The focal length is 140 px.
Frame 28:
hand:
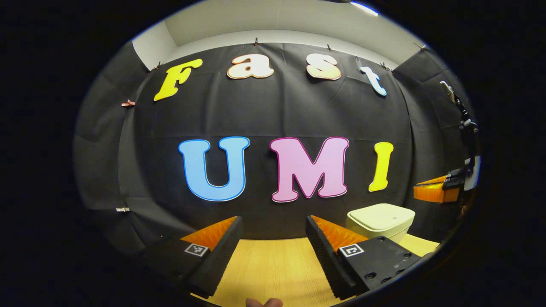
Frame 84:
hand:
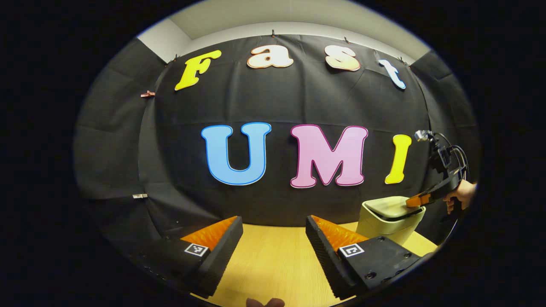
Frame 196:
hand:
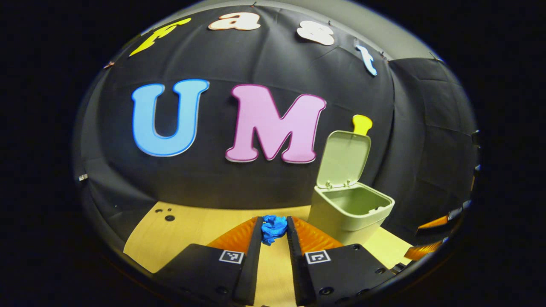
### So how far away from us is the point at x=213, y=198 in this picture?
51.3 centimetres

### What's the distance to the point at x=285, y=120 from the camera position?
47.5 centimetres

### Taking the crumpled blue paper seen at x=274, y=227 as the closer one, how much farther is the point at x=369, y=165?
58.9 centimetres

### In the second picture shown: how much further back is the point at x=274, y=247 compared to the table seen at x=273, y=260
9.0 centimetres

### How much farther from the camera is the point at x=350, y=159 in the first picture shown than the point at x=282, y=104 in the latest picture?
13.0 centimetres

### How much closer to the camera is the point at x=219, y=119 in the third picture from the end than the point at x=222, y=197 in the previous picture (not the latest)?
9.6 centimetres

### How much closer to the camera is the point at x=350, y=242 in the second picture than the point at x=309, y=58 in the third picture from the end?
48.9 centimetres

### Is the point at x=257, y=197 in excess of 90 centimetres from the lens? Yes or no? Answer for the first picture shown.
no

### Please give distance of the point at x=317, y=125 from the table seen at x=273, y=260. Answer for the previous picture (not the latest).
67.6 centimetres

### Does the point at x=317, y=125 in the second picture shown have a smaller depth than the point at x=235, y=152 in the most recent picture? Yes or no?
no

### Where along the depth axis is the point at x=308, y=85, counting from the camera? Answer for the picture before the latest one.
52.9 centimetres

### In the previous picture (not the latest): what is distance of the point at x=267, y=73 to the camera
54.1 centimetres

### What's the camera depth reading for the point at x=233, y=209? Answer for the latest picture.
57.0 centimetres

